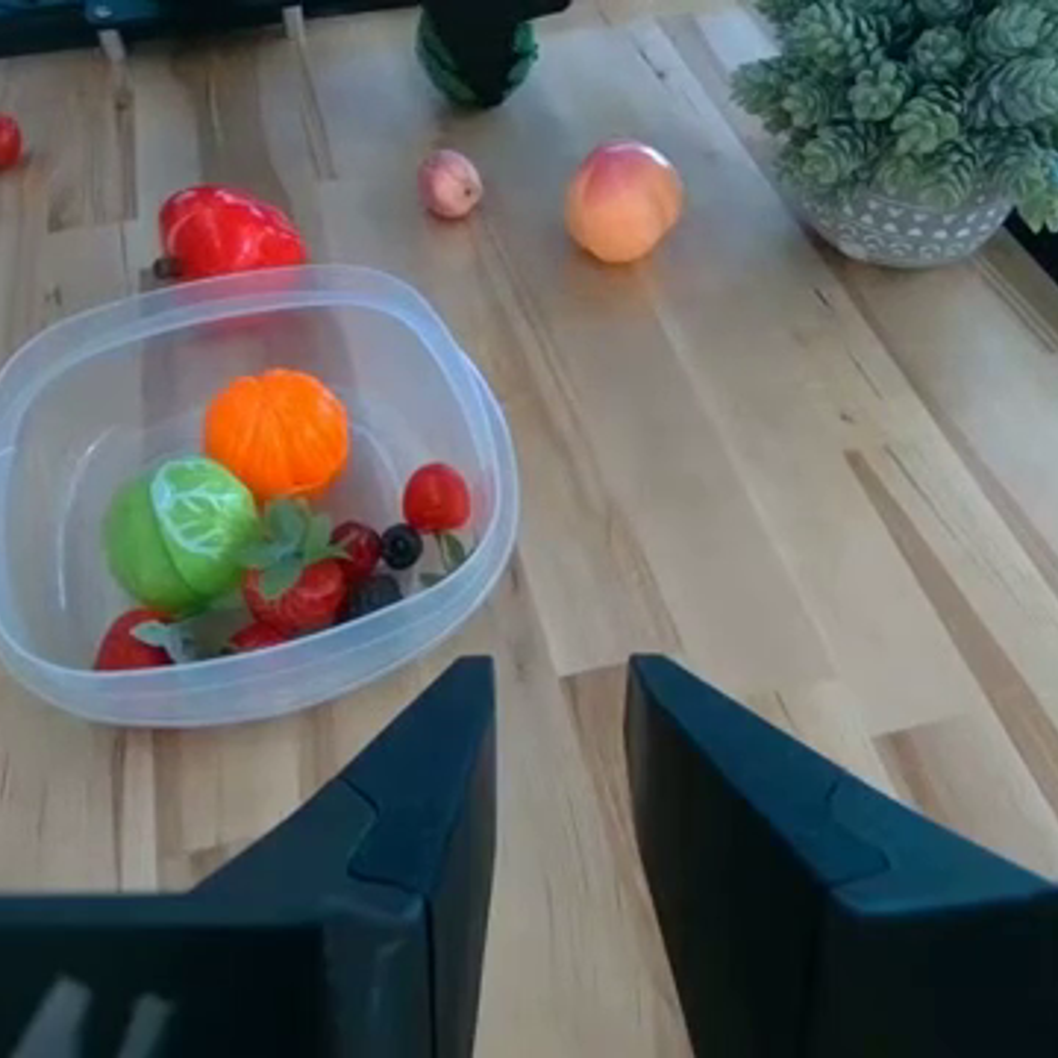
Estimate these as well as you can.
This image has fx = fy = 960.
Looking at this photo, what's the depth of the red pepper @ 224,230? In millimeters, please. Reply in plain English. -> The z-distance from the camera to the red pepper @ 224,230 is 389 mm.
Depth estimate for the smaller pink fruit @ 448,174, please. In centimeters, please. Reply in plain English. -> The range from the camera to the smaller pink fruit @ 448,174 is 45.3 cm.
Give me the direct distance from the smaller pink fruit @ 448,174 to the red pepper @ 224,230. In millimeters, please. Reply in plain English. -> Taking depth into account, the smaller pink fruit @ 448,174 and the red pepper @ 224,230 are 119 mm apart.
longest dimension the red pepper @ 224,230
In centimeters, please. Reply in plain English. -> At full length, the red pepper @ 224,230 measures close to 5.4 cm.
